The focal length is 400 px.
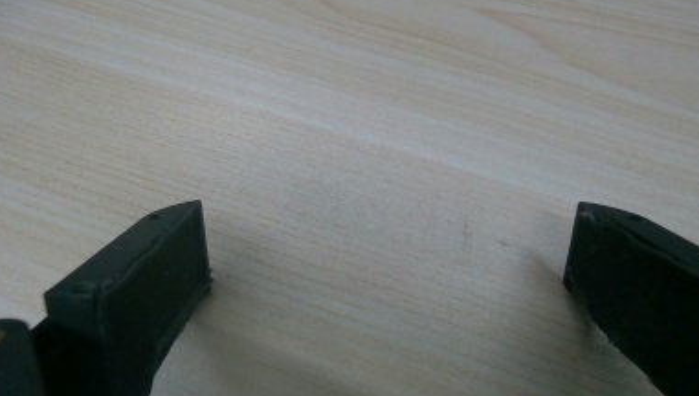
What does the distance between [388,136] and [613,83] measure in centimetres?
7.9

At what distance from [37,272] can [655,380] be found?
0.444 feet

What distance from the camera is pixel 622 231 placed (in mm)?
72

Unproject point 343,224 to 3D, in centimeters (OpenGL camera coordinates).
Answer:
(-0.1, -0.7, -10.7)

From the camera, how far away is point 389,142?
118mm

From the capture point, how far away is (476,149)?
0.12 m

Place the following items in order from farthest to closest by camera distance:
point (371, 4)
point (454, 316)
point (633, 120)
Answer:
1. point (371, 4)
2. point (633, 120)
3. point (454, 316)

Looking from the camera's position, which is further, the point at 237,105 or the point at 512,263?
the point at 237,105

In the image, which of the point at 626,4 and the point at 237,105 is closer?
the point at 237,105

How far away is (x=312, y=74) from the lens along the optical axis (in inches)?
5.13

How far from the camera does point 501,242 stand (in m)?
0.10

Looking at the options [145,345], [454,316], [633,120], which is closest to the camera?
[145,345]

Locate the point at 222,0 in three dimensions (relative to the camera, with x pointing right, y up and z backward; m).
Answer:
(-0.047, 0.073, -0.147)

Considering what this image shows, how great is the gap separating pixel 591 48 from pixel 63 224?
174mm

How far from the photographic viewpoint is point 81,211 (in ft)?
0.35

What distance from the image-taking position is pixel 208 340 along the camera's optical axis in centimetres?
9.4

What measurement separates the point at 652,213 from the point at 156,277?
0.407 feet

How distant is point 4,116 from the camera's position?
123 millimetres

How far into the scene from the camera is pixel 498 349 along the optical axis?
0.09 meters

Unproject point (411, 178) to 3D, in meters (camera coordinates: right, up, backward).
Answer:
(0.018, 0.006, -0.113)

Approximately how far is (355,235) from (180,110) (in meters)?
0.07

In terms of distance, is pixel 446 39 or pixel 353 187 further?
pixel 446 39
